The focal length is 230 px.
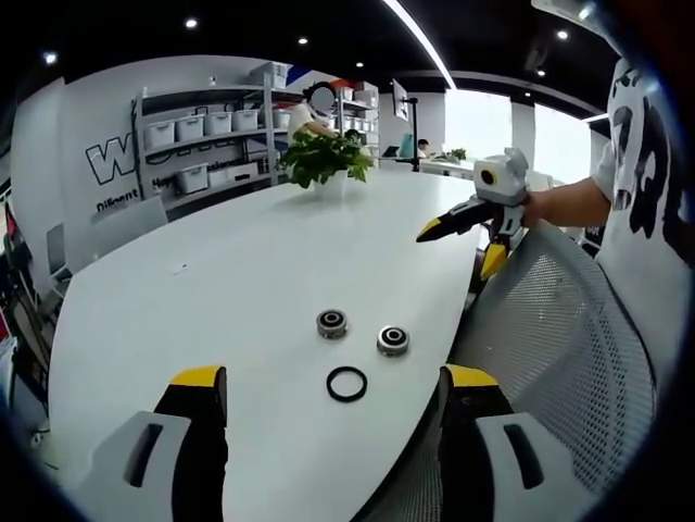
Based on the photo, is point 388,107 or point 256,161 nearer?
point 256,161

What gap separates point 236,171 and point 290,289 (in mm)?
2506

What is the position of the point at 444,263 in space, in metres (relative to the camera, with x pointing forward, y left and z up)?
(0.461, -0.219, 0.002)

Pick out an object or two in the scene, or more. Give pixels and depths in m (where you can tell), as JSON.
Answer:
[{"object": "wheels", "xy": [332, 321], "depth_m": 0.303}, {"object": "ring", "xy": [345, 384]}]

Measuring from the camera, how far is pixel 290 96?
8.114ft

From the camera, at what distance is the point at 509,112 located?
3298mm

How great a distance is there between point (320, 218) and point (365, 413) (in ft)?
2.078

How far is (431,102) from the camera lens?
4.292 metres

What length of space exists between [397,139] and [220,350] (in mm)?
5866

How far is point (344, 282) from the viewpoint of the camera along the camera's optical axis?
417 millimetres

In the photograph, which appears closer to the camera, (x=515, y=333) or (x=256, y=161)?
(x=515, y=333)

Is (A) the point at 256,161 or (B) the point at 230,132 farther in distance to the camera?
(A) the point at 256,161

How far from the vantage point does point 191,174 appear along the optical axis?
185.2 cm

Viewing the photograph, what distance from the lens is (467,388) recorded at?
78 millimetres

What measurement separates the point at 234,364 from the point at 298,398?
0.334 feet

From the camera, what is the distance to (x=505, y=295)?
0.875ft

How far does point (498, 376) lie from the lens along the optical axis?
0.191 meters

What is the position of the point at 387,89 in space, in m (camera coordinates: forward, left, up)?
(4.586, -1.140, 4.481)
